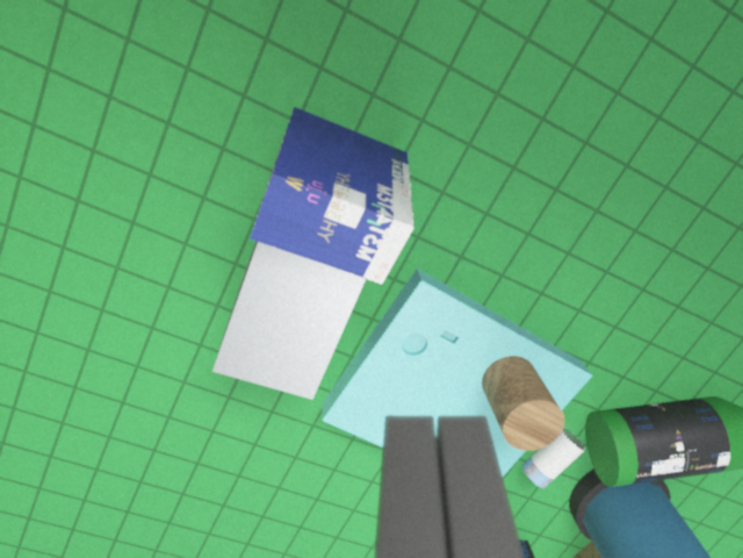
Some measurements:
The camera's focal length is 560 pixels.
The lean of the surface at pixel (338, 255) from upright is 75 deg.
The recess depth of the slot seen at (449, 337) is 0.5 cm.
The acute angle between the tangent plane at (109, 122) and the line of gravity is 90 deg.
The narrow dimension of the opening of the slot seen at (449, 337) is 0.7 cm.
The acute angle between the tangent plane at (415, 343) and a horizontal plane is 1 deg.
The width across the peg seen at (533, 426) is 4.4 cm.
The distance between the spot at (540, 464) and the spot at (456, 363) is 13.6 cm.
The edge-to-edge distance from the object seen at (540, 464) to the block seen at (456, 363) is 1.9 cm.
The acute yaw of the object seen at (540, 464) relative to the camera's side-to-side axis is 53 deg.
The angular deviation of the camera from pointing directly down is 25 deg.
